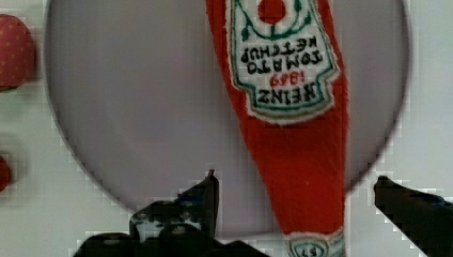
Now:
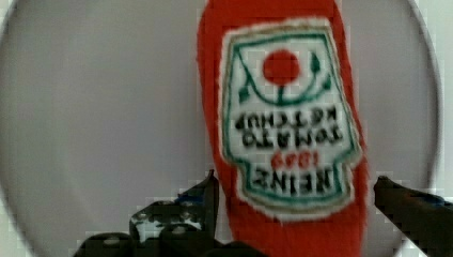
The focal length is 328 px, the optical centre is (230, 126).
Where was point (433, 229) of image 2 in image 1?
on the gripper
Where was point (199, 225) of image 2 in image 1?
on the gripper
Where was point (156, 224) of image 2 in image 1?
on the gripper
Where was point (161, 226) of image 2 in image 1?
on the gripper
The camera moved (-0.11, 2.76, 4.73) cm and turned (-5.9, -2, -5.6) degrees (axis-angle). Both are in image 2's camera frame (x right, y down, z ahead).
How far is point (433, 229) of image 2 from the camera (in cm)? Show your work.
In image 1: it moves with the camera, so can't triangulate
Depth by eye ≈ 12.3 cm
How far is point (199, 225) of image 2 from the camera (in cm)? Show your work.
In image 1: it moves with the camera, so can't triangulate
Depth by eye ≈ 10.8 cm
